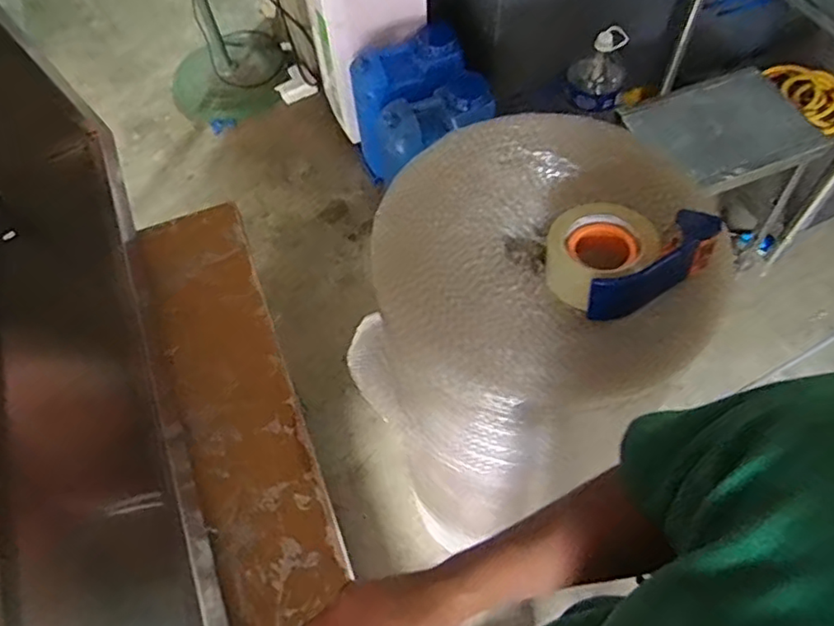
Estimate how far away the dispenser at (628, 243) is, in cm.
64.9
